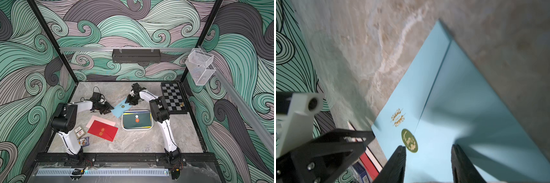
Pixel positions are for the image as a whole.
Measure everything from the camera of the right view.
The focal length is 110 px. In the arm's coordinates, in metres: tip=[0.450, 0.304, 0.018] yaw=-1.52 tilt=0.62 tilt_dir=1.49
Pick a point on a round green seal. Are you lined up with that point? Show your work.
Round green seal: pixel (410, 141)
Where the gripper would land, going straight down: (436, 138)
Error right in the picture ≈ -0.038 m
Error up in the picture ≈ -0.028 m
Picture right, in the arm's axes = (cos(yaw), sin(yaw)) = (cos(-1.52), sin(-1.52)) = (0.051, -0.999)
Picture up, in the arm's axes = (-sin(yaw), cos(yaw)) = (0.999, 0.051)
Move = error right * picture right + error up * picture up = -0.038 * (0.051, -0.999) + (-0.028) * (0.999, 0.051) = (-0.030, 0.037) m
Target = tip + move = (0.450, 0.304) + (-0.030, 0.037) = (0.420, 0.341) m
Distance to move = sqrt((-0.030)^2 + 0.037^2) = 0.048 m
Lined up (within 0.02 m)? 0.048 >= 0.02, so no
